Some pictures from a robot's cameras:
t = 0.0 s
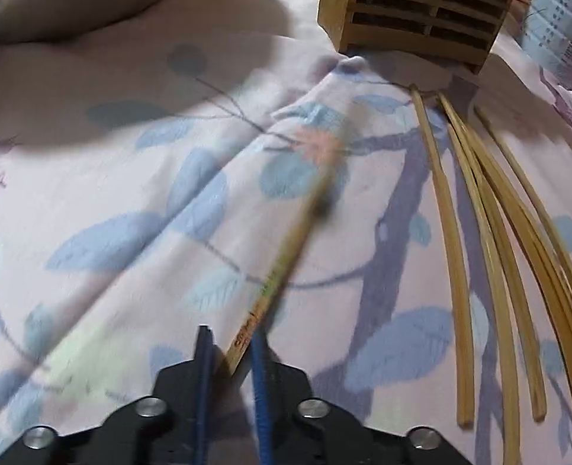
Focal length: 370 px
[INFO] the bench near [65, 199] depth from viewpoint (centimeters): 14.7
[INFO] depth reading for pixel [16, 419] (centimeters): 9.3
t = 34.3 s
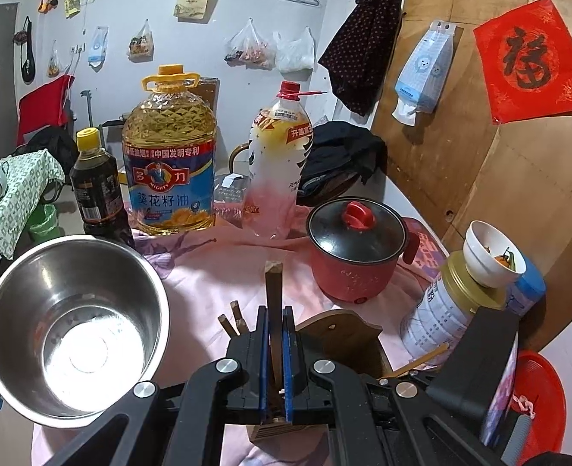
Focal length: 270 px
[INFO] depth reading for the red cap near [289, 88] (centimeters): 37.9
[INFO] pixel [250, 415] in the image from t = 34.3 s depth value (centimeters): 6.4
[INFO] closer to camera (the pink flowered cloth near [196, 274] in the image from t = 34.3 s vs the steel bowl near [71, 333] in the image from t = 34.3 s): steel bowl
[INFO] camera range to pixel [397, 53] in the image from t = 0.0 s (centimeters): 25.1
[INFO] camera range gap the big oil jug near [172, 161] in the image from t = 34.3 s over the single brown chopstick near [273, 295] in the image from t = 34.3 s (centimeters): 27.3
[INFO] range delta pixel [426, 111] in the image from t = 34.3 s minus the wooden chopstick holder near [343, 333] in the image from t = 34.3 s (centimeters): 50.1
